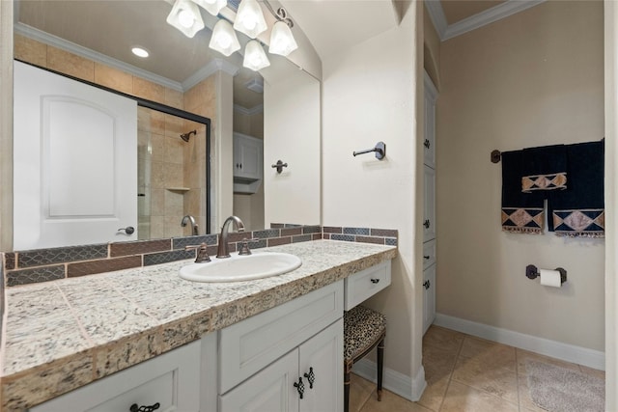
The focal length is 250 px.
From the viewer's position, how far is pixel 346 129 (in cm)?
160

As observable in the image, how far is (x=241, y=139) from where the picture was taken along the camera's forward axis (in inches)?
53.6

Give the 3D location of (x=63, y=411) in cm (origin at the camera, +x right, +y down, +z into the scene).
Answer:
(-38, 32, 39)

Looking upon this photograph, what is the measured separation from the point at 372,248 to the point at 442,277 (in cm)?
128

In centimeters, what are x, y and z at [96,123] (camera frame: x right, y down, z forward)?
(-74, -28, 87)

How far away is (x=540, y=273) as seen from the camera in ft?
5.70

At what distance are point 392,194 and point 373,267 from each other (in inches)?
17.3

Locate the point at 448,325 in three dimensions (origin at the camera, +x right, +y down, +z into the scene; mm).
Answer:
(1197, 1027, 2160)

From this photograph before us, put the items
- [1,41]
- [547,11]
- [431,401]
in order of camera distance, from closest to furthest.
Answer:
[1,41]
[431,401]
[547,11]

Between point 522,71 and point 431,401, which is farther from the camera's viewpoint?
point 522,71

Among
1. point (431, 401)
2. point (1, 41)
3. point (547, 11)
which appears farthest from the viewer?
point (547, 11)

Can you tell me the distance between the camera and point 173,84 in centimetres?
105

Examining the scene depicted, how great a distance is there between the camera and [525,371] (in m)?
1.59

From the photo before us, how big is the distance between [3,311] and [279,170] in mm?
1222

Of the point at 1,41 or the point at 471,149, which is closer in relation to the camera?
the point at 1,41

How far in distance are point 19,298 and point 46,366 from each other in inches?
16.4

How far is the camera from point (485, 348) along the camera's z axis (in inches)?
73.0

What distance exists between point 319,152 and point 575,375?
2.11 metres

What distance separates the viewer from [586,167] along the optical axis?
63.7 inches

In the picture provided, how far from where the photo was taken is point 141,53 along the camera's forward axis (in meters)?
0.98

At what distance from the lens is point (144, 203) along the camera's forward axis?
976mm

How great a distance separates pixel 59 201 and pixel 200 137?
0.55 m

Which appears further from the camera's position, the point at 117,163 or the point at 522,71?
the point at 522,71
